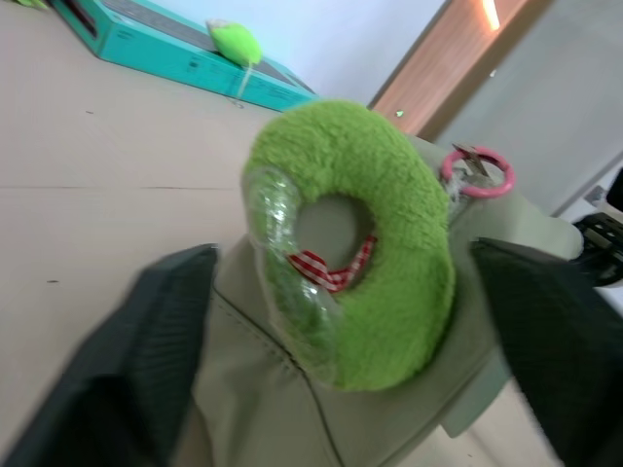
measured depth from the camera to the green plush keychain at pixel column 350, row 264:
4.2 in.
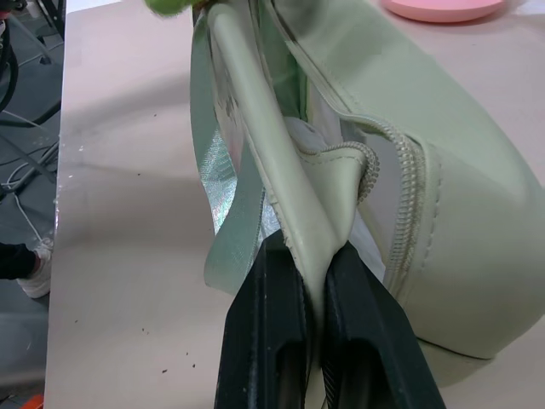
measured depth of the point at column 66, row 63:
18.9 in.
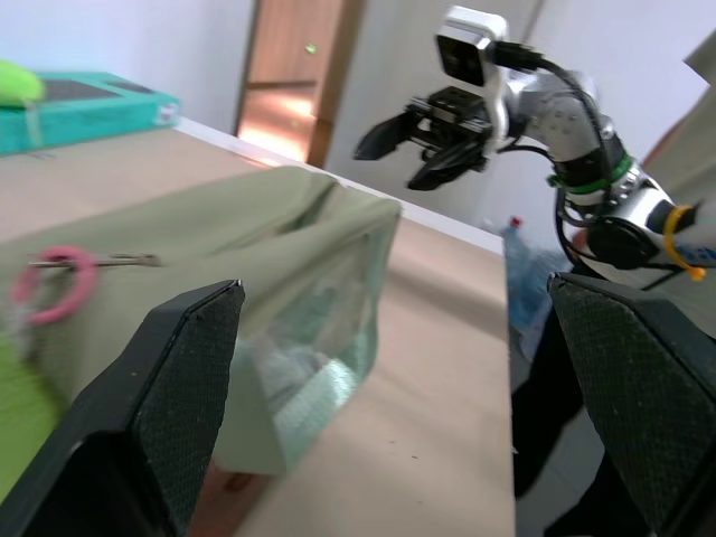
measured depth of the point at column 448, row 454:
12.1 in.
